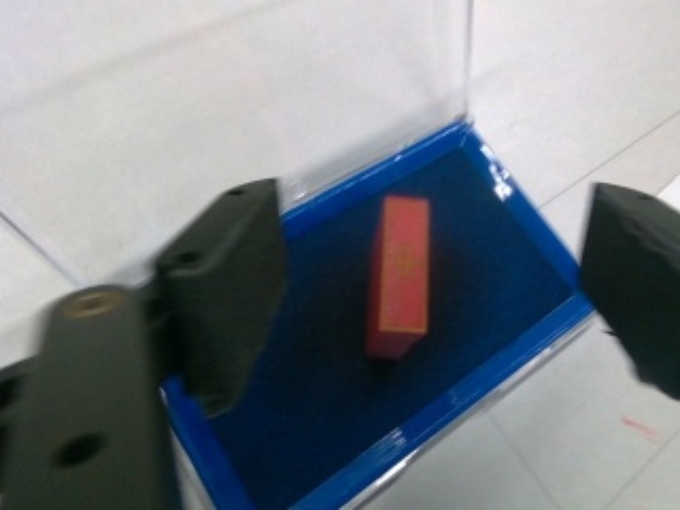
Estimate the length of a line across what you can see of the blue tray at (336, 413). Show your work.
Actual size ≈ 13.1 cm
Edges: (190, 456), (524, 197)
Size in pixels = √((524 - 190)² + (456 - 197)²) = 423 px
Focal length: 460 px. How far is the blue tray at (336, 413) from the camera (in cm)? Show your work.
Distance = focal length × actual size / size in pixels = 460 × 13.1 / 423 = 14.2 cm
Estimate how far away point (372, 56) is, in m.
0.195
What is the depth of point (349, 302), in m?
0.143
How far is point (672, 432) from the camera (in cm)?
15.7
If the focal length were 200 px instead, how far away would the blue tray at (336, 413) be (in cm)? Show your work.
Distance = focal length × actual size / size in pixels = 200 × 13.1 / 423 = 6.2 cm
